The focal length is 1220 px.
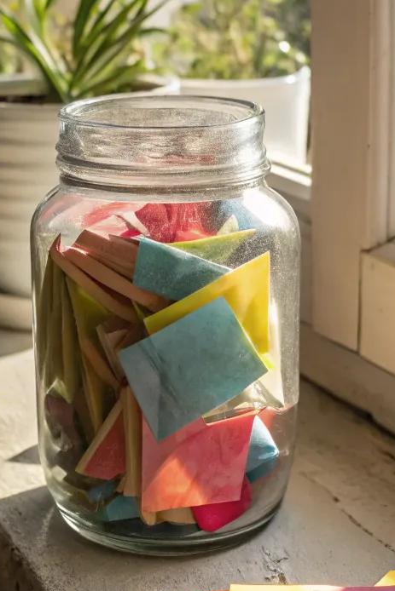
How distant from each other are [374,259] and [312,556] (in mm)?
197

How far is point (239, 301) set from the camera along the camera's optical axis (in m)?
0.58

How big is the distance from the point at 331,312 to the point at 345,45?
0.17 m

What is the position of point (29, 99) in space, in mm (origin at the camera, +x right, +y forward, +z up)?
(-131, 952, 153)

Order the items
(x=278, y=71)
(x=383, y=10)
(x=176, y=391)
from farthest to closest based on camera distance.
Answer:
(x=278, y=71), (x=383, y=10), (x=176, y=391)

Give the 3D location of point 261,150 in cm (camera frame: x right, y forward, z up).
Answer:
(3, 62, 7)

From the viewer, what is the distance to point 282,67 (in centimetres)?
106

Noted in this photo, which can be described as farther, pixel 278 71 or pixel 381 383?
pixel 278 71

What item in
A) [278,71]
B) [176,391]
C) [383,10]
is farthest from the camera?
[278,71]

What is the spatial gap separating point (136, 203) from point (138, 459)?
0.42 feet

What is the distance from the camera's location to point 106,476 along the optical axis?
586mm

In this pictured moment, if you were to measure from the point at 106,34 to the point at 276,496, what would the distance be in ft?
1.41

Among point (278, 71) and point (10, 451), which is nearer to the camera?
point (10, 451)

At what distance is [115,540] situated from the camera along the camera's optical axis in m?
0.60

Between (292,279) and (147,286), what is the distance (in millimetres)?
94

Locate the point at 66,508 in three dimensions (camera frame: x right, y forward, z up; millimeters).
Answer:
(-64, 617, -105)

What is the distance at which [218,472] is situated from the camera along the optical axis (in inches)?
22.8

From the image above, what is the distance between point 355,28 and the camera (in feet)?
2.33

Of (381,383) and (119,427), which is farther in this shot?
(381,383)

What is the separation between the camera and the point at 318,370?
2.68ft

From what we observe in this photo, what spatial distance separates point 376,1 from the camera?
2.26ft

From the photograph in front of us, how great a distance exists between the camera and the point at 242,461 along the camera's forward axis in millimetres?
585

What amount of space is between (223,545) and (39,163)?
0.35 metres
